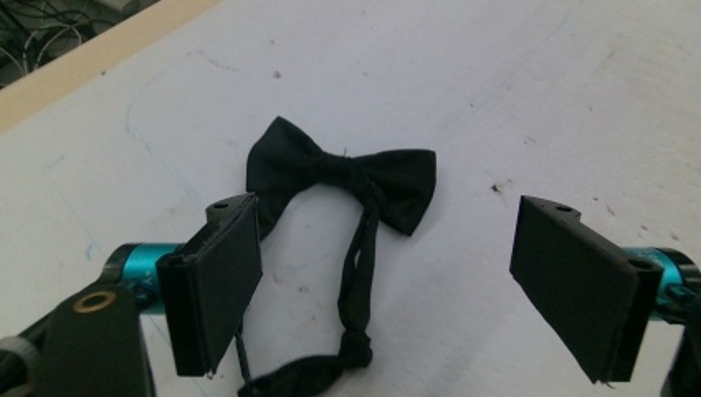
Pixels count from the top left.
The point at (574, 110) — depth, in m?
0.217 m.
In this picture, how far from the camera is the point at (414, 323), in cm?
16.5 cm.
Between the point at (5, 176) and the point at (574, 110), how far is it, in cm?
34.2 cm.
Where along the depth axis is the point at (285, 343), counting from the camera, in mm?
163 mm.
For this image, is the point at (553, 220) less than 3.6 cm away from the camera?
No.
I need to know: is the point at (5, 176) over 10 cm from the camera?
Yes.
